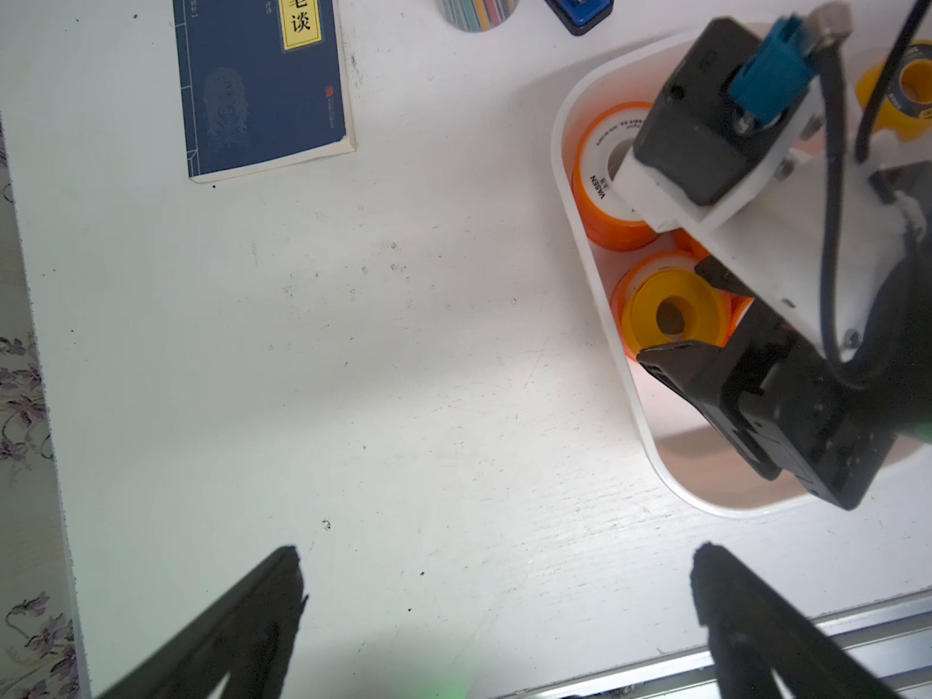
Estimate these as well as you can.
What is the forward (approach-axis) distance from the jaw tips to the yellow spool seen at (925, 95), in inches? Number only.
9.2
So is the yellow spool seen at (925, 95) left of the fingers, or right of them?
right
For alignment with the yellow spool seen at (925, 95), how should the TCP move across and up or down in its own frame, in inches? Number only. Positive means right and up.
(10.7, 4.3)
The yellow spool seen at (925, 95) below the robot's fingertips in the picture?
no
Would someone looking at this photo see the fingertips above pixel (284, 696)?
yes
